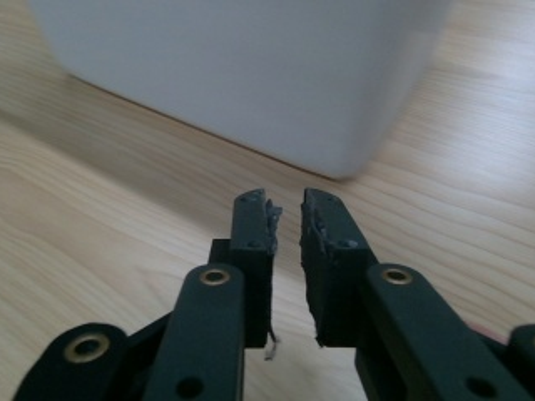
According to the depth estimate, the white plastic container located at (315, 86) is 0.14 metres from the camera.
